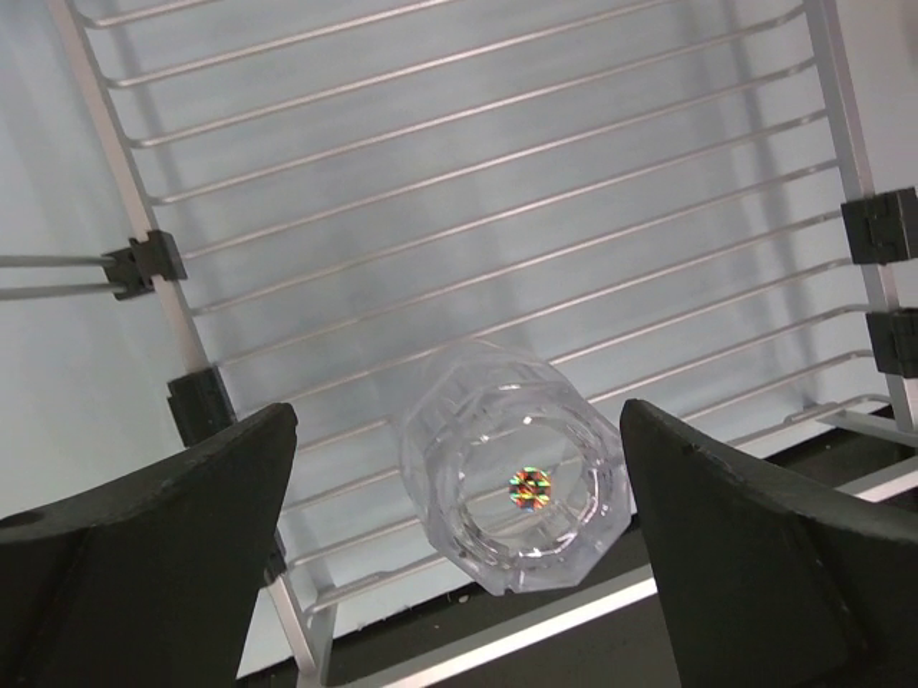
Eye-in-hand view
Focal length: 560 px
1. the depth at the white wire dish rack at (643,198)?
Approx. 30.4 cm.
